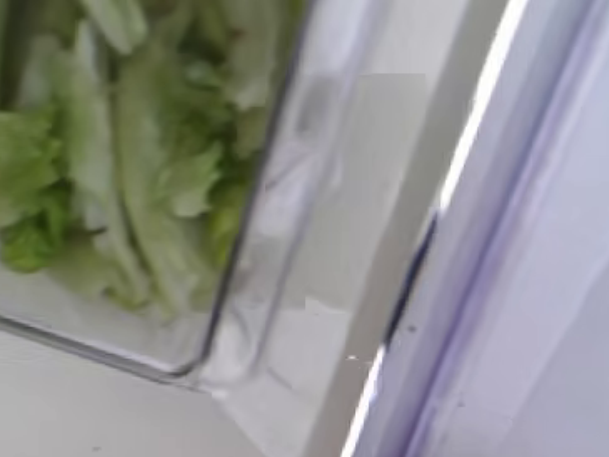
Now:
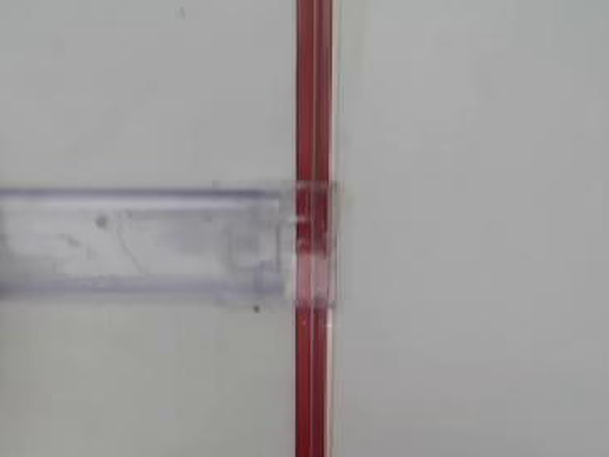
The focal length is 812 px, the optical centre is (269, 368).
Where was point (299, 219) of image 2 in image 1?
out of view
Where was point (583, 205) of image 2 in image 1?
out of view
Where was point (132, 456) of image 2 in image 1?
out of view
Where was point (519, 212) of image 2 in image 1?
out of view
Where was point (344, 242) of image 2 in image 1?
out of view
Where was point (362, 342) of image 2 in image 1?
out of view
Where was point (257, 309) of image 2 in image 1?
out of view
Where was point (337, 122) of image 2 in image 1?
out of view
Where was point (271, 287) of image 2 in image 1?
out of view
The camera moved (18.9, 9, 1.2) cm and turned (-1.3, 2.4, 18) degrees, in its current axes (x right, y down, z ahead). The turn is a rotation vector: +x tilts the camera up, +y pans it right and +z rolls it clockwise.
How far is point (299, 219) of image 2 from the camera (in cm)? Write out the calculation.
Match in image 1: out of view, so can't triangulate
Depth by eye ≈ 24.5 cm
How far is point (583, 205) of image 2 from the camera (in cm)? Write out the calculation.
Match in image 1: out of view, so can't triangulate
Depth by eye ≈ 24.4 cm
